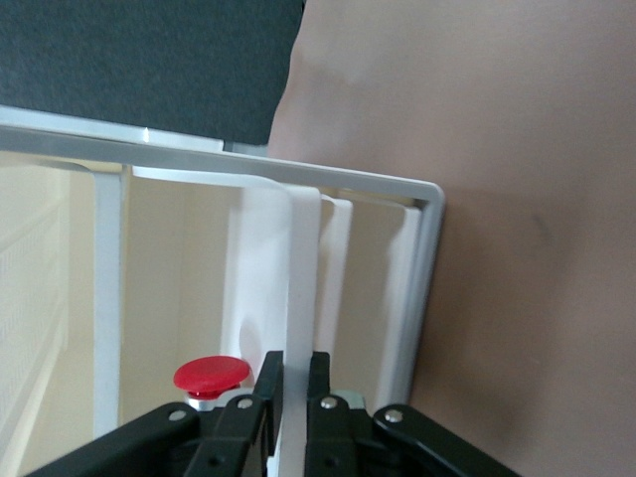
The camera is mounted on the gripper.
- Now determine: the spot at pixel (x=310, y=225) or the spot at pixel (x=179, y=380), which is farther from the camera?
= spot at pixel (x=179, y=380)
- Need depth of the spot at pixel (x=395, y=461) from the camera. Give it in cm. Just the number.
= 11
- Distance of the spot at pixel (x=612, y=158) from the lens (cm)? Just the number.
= 19
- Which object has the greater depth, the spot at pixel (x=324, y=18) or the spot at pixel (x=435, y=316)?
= spot at pixel (x=324, y=18)
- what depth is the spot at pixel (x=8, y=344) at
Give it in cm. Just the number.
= 27
